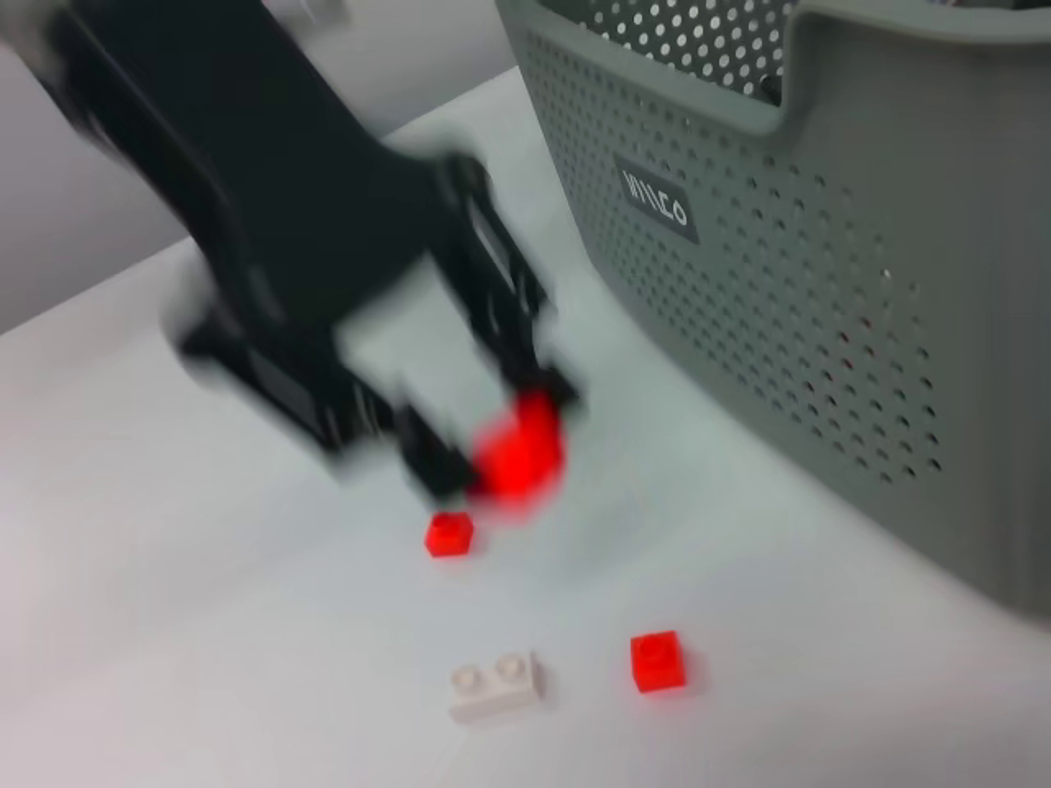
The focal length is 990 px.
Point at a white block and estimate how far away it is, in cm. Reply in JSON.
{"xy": [483, 693], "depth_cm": 33.9}
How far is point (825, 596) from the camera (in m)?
0.330
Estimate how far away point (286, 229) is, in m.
0.241
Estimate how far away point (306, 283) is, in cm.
24.3
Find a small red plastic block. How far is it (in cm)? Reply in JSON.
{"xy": [659, 668], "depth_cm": 31.9}
